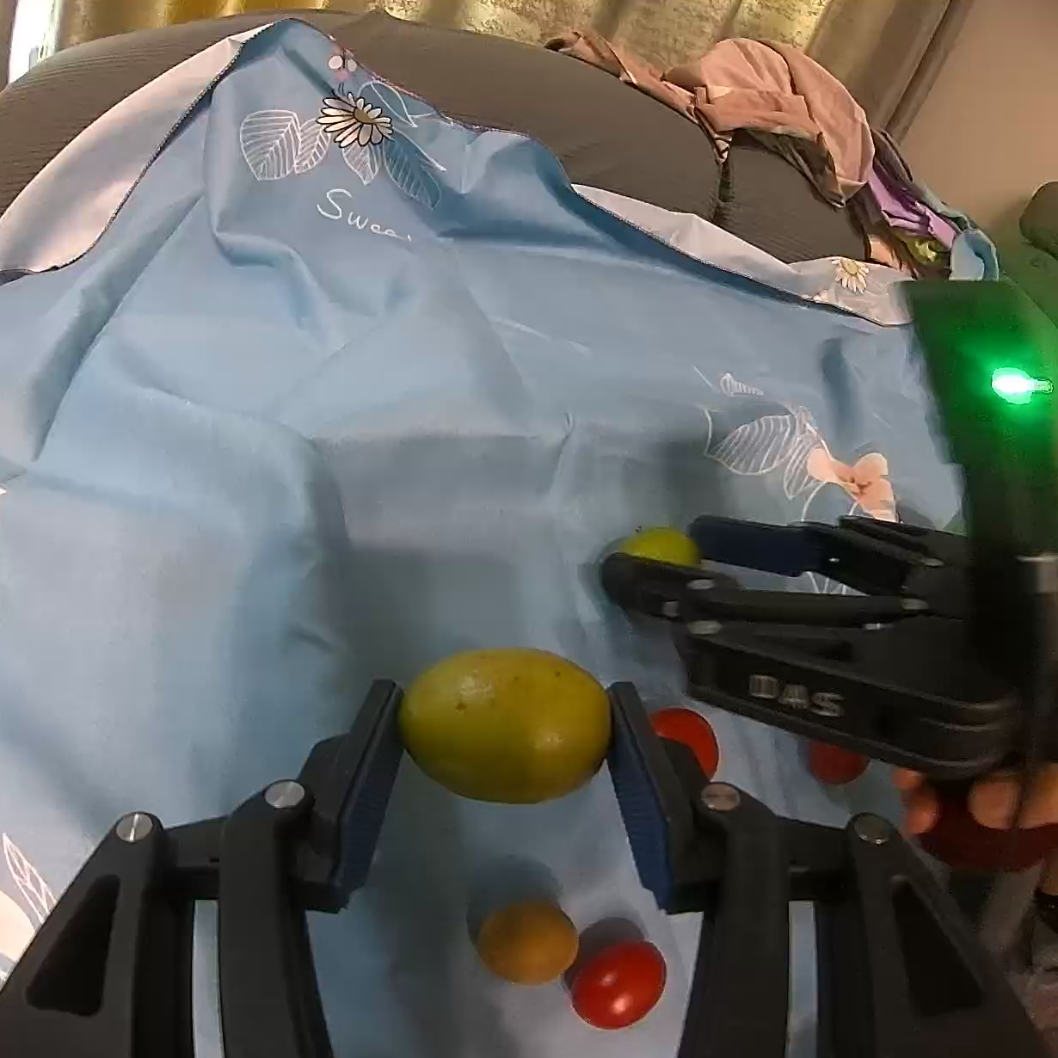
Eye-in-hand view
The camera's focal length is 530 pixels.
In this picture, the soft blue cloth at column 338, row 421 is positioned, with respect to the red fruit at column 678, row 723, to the left.
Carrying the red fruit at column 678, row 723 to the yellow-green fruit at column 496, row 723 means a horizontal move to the left in the frame.
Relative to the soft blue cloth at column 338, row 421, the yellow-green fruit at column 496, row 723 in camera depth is closer.
